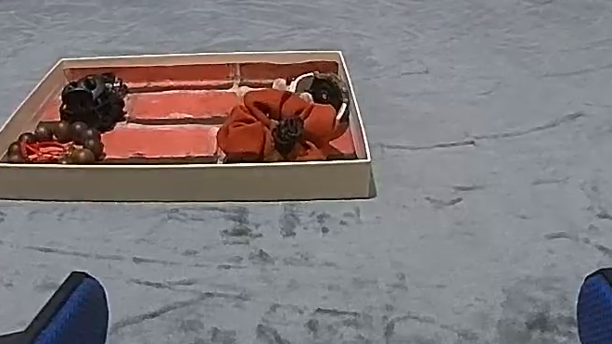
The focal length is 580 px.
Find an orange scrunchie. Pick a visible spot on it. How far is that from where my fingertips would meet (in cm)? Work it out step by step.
Where the fingertips would meet: at (341, 274), depth ≈ 12.9 cm
Orange scrunchie: at (251, 134), depth ≈ 46.6 cm
Ahead = object depth - fingertip depth = 46.6 - 12.9 = 33.7 cm
Right of the fingertips ≈ -7.0 cm
Down from the fingertips ≈ -2.1 cm
Distance = sqrt(ahead^2 + right^2 + down^2) = sqrt(33.7^2 + (-7.0)^2 + (-2.1)^2) = 34.5 cm
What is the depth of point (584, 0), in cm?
87.1
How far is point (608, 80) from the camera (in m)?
0.629
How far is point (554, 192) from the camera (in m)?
0.450
